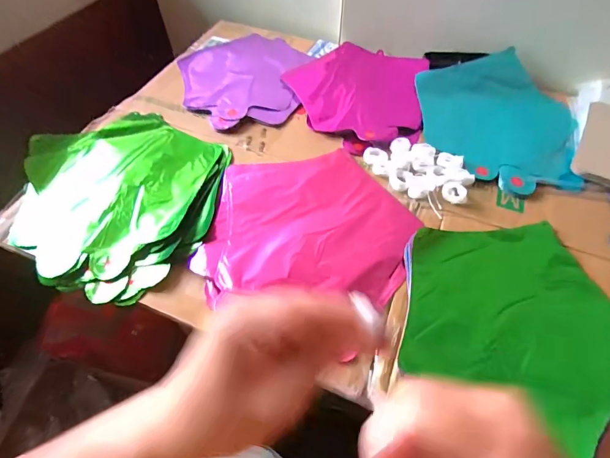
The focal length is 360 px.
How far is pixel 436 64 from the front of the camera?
2.059 feet

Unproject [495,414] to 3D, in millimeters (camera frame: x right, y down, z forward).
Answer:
(75, 73, 143)

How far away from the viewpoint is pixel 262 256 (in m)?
0.406

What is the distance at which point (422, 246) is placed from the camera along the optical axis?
1.354ft

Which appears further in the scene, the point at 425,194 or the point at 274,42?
the point at 274,42

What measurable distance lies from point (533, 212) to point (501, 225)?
0.174ft

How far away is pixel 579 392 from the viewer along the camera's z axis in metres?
0.323

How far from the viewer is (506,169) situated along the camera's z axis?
19.03 inches

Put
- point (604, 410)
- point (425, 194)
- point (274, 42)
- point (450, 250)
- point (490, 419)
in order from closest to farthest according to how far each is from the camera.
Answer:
point (490, 419)
point (604, 410)
point (450, 250)
point (425, 194)
point (274, 42)

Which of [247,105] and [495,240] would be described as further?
[247,105]

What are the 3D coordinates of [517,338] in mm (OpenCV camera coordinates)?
(210, 109, 359)

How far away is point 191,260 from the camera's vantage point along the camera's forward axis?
40.6cm

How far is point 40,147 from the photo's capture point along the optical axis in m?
0.483

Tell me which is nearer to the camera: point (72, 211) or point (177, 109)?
point (72, 211)

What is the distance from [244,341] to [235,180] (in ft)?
1.093

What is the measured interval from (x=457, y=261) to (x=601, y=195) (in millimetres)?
239

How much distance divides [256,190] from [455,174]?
263mm

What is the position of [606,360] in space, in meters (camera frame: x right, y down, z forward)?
(0.282, 0.124, 0.340)

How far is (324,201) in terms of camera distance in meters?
0.457

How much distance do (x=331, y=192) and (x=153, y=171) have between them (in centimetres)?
24.0

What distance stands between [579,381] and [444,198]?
230 millimetres

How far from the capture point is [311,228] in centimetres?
43.1

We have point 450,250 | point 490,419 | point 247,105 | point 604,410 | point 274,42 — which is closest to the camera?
point 490,419
